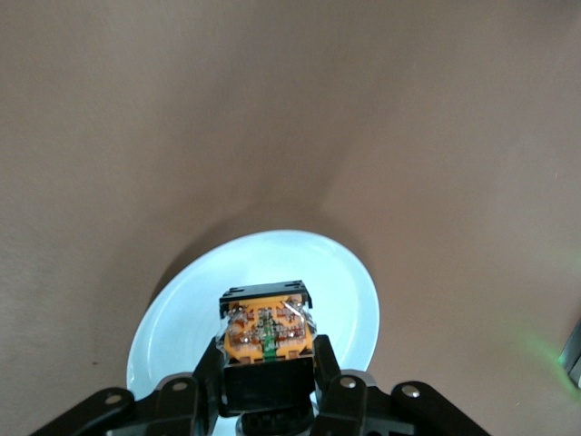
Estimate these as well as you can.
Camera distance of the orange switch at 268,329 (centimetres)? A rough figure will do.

Looks like 14 centimetres.

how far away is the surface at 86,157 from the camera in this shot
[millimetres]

Somewhere near 187 millimetres.

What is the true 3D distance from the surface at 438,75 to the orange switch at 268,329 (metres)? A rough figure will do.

The distance is about 0.23 metres.

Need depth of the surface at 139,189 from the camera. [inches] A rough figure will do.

That's 8 inches.

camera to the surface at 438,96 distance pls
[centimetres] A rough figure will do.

It's 27 centimetres away.

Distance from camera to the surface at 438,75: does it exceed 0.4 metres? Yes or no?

No

